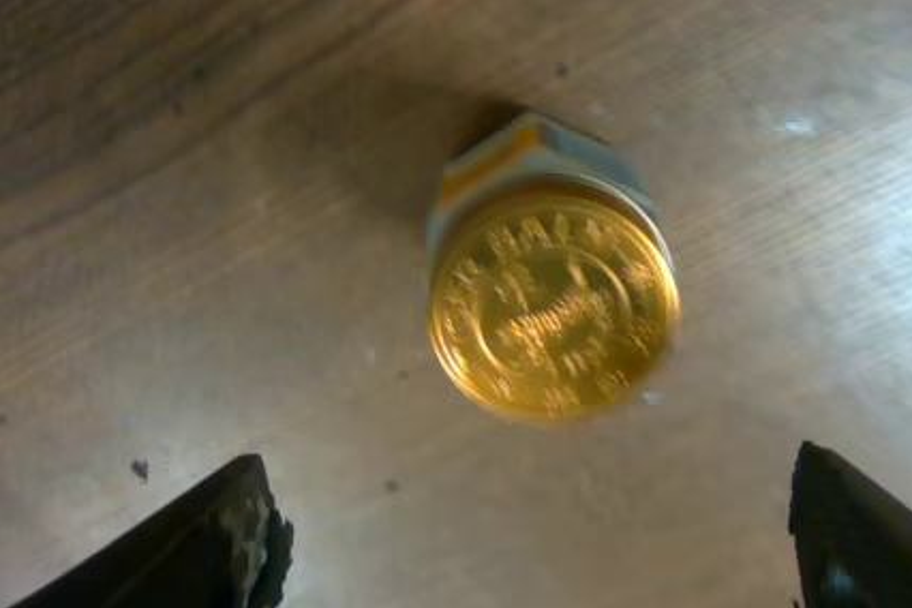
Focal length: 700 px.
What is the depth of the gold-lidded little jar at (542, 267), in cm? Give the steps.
Real size ≈ 3.6 cm
Edge pixels: (433, 267), (671, 267)
Size in pixels = 671 − 433 = 238 px
Depth = focal length × real size ÷ size in pixels = 700 × 3.6 ÷ 238 = 10.6 cm
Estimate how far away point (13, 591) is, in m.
0.20
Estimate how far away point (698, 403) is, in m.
0.17
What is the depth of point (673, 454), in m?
0.18
